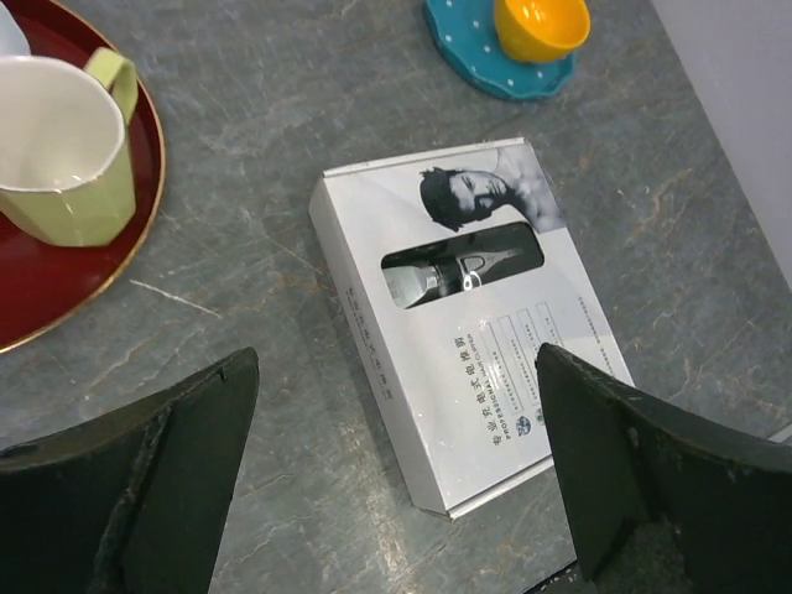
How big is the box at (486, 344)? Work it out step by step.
Actual size: about 27.3 cm
Opposite edges: (417, 154), (535, 476)
Size in pixels = sqrt((535 - 417)^2 + (476 - 154)^2) = 343 px
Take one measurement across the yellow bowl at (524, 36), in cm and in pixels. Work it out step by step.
Actual size: about 10.1 cm
Opposite edges: (496, 31), (588, 31)
Size in pixels = 588 - 496 = 92 px
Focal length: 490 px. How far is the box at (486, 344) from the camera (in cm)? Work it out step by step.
Distance = focal length * actual size / size in pixels = 490 * 27.3 / 343 = 39.0 cm
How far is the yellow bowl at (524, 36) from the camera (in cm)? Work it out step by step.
Distance = focal length * actual size / size in pixels = 490 * 10.1 / 92 = 53.8 cm
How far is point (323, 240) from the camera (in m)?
0.405
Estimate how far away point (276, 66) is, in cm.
45.2
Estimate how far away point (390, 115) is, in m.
0.484
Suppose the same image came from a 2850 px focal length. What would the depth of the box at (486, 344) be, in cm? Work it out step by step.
Distance = focal length * actual size / size in pixels = 2850 * 27.3 / 343 = 226.8 cm
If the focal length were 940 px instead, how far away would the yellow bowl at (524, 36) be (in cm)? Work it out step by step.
Distance = focal length * actual size / size in pixels = 940 * 10.1 / 92 = 103.2 cm
